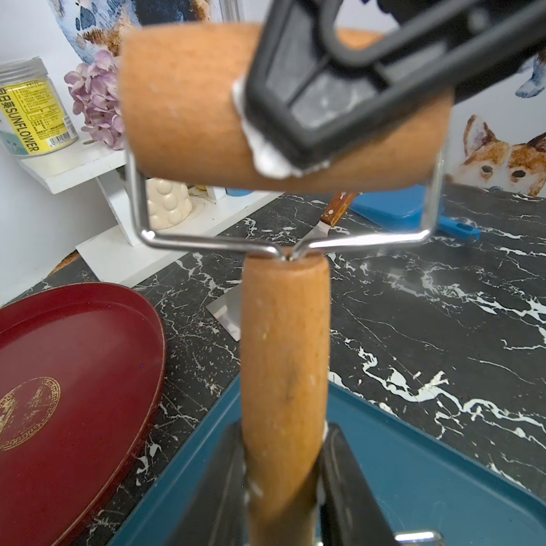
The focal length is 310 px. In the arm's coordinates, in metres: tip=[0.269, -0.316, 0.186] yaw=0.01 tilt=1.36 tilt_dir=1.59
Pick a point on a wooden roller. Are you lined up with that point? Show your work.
Wooden roller: pixel (285, 355)
Going straight down, the gripper lands at: (285, 438)
Error right in the image ≈ 0.004 m
Error up in the image ≈ 0.000 m
Image right, in the arm's axes = (cos(yaw), sin(yaw)) = (cos(0.01), sin(0.01)) = (1.000, 0.010)
Image up, in the arm's axes = (-sin(yaw), cos(yaw)) = (-0.010, 1.000)
Move = error right × image right + error up × image up = 0.004 × (1.000, 0.010) + 0.000 × (-0.010, 1.000) = (0.004, 0.000) m
New position = tip + move = (0.269, -0.316) + (0.004, 0.000) = (0.273, -0.316) m
Distance to move = √(0.004² + 0.000²) = 0.004 m
Lined up (within 0.02 m)? 0.004 < 0.02, so yes
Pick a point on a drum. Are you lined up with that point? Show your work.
Drum: pixel (189, 108)
Going straight down, the gripper lands at: (285, 438)
Error right in the image ≈ -0.011 m
Error up in the image ≈ 0.021 m
Image right, in the arm's axes = (cos(yaw), sin(yaw)) = (cos(0.01), sin(0.01)) = (1.000, 0.010)
Image up, in the arm's axes = (-sin(yaw), cos(yaw)) = (-0.010, 1.000)
Move = error right × image right + error up × image up = -0.011 × (1.000, 0.010) + 0.021 × (-0.010, 1.000) = (-0.011, 0.021) m
New position = tip + move = (0.269, -0.316) + (-0.011, 0.021) = (0.258, -0.295) m
Distance to move = √((-0.011)² + 0.021²) = 0.024 m
Lined up (within 0.02 m)? 0.024 ≥ 0.02, so no
